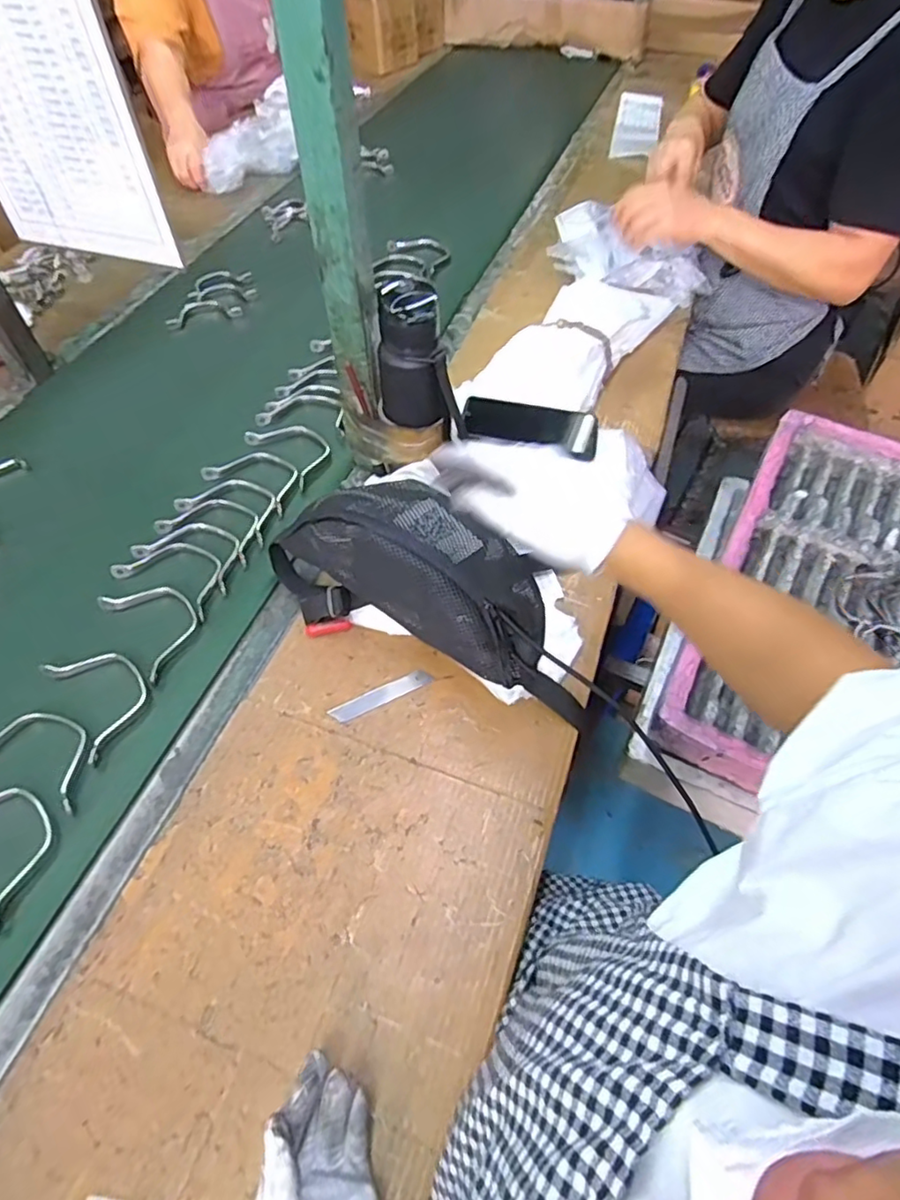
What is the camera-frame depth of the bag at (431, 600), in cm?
61.8
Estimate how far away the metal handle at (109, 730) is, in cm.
59.4
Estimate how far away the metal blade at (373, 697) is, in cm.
60.5
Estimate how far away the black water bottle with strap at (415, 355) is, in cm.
64.2
